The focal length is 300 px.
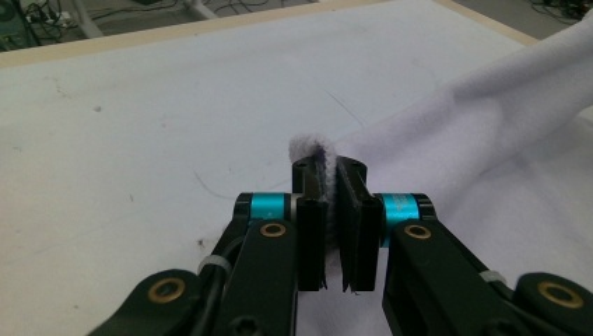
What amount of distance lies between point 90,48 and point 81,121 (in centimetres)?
11.8

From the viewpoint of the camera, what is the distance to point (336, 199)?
9.6 cm

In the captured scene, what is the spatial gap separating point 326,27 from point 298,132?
20.9 cm

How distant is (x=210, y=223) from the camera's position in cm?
18.6

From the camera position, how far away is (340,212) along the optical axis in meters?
0.092

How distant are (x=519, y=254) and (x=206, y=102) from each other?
25.8 centimetres

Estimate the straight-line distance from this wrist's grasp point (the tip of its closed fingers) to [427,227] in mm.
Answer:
46

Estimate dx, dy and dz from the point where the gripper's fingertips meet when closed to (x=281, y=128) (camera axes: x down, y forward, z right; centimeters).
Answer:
(-3.9, 13.9, -2.2)

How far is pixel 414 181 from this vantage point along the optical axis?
7.88 inches

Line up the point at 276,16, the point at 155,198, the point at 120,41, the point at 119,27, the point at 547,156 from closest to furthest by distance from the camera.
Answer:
1. the point at 155,198
2. the point at 547,156
3. the point at 120,41
4. the point at 276,16
5. the point at 119,27

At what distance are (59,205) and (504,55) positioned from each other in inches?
19.65

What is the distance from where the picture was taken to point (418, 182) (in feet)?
0.657

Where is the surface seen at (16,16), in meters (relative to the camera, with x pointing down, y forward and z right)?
(-0.567, 1.138, -1.052)

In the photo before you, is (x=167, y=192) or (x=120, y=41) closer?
(x=167, y=192)

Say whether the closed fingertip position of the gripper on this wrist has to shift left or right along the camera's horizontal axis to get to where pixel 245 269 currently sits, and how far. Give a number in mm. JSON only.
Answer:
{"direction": "left", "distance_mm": 20}

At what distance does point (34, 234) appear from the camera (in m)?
0.169

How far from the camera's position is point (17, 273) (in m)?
0.155

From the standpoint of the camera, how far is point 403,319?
6.9 centimetres

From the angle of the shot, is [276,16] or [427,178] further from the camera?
[276,16]

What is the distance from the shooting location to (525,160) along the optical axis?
25.7 centimetres

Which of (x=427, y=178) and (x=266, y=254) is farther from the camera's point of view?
(x=427, y=178)

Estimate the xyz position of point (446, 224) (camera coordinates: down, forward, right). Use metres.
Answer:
(0.039, 0.202, 0.101)

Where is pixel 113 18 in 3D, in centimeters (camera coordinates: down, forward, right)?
(-81.7, 165.8, -100.2)

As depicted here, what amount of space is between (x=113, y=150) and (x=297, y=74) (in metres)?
0.179

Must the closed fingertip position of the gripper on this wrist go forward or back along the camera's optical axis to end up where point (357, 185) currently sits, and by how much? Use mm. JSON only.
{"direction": "back", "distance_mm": 25}

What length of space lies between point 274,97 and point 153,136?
109 millimetres

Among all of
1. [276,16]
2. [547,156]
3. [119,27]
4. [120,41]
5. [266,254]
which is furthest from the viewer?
[119,27]
